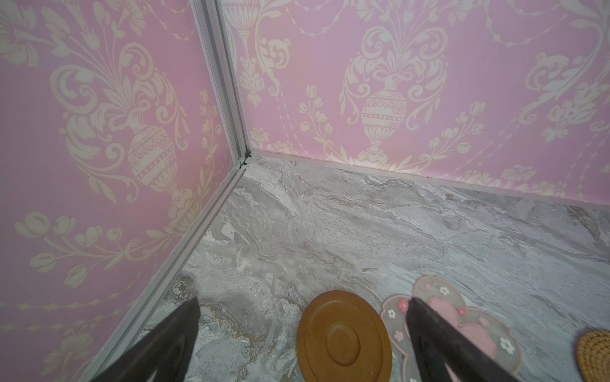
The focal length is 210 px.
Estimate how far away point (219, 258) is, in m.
0.332
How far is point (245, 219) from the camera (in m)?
0.384
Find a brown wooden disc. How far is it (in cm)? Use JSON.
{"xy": [344, 348], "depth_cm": 24.8}
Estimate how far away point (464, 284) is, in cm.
30.2
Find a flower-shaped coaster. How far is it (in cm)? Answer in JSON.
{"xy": [479, 327], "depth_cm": 26.5}
